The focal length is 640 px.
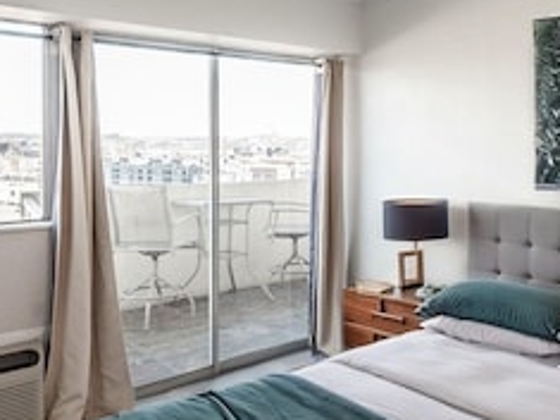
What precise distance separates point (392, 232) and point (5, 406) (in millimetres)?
2150

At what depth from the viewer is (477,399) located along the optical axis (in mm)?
2419

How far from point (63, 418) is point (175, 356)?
0.92 meters

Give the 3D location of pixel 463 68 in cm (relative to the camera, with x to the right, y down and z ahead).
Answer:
(114, -87, 372)

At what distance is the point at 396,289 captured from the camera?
3969mm

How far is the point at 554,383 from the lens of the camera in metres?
2.53

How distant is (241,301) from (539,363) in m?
2.36

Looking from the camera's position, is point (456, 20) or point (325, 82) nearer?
point (456, 20)

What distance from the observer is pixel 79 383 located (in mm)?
3595

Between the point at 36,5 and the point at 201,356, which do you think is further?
the point at 201,356

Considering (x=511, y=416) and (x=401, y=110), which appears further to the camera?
(x=401, y=110)

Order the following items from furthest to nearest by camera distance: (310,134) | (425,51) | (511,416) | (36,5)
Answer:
1. (310,134)
2. (425,51)
3. (36,5)
4. (511,416)

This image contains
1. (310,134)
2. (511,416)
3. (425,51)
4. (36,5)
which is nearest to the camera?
(511,416)

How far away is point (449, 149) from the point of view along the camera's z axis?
387 cm

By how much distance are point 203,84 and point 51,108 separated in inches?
38.2

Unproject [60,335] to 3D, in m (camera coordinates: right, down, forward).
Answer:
(-1.10, 0.63, 3.59)

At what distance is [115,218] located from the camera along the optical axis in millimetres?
4001

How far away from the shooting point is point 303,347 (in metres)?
4.83

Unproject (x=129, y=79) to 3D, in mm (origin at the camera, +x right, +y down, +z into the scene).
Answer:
(-879, -804, 3962)

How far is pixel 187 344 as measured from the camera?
4.43m

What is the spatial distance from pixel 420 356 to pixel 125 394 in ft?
5.73

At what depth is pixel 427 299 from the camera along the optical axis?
12.1ft

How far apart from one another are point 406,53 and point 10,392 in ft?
9.65
